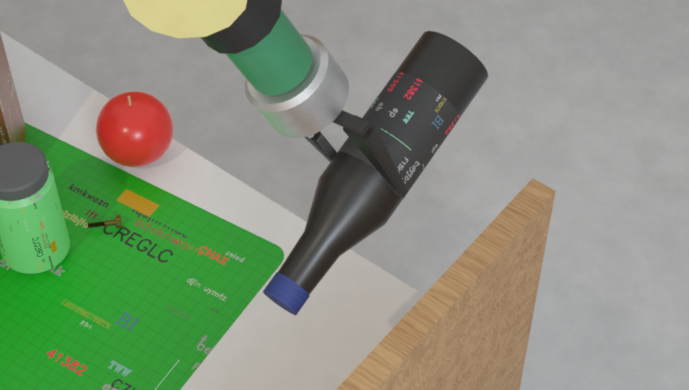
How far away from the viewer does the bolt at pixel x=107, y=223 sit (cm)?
120.3 cm

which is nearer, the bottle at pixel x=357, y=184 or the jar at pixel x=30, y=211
The bottle

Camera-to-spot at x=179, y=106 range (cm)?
216.0 cm

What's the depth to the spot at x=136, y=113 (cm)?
121.3 cm

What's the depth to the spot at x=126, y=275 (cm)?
117.4 cm

